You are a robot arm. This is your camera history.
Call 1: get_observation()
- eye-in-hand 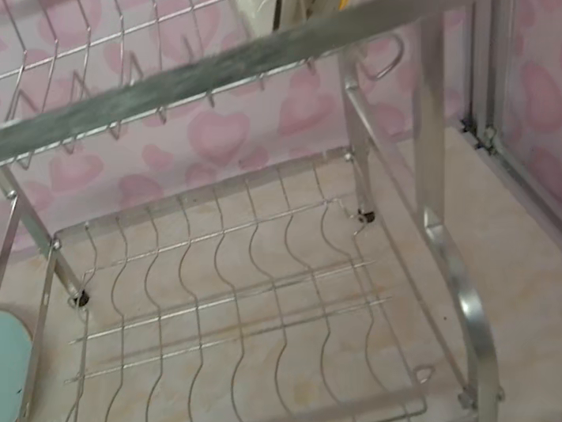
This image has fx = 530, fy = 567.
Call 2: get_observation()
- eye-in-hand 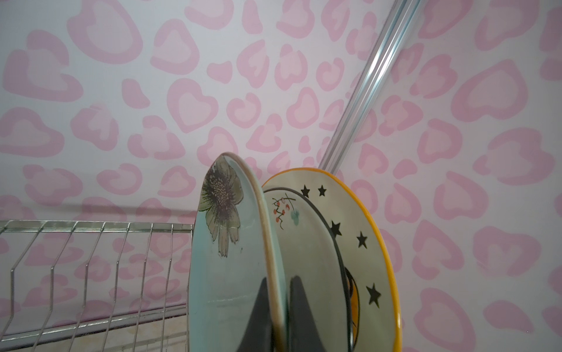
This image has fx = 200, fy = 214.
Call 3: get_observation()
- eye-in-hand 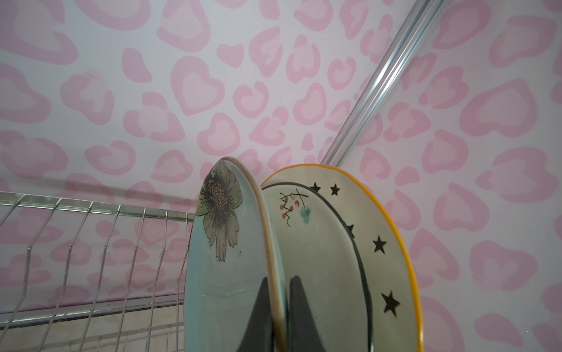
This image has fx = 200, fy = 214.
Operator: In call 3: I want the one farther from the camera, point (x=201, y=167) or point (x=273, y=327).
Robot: Point (x=201, y=167) sits farther back.
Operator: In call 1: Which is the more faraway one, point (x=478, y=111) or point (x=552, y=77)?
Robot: Point (x=478, y=111) is deeper.
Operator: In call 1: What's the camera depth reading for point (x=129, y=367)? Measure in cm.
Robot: It's about 48.8 cm away.
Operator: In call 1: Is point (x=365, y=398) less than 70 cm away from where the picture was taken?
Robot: yes
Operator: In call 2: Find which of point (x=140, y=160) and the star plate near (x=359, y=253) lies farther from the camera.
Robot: Point (x=140, y=160) is further away.
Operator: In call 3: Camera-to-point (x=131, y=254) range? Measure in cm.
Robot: Point (x=131, y=254) sits about 39.2 cm away.
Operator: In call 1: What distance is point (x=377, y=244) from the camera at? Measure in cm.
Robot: 54.1 cm or so.
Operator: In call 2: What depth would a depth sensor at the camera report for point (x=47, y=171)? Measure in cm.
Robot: Close to 27.7 cm.
